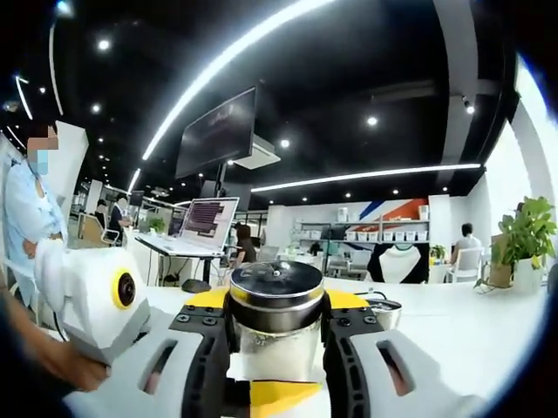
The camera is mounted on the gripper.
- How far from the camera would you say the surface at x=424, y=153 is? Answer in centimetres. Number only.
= 282
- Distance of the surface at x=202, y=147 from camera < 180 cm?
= Yes
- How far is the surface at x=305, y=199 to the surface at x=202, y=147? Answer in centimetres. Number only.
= 544
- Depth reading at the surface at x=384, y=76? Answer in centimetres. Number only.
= 161
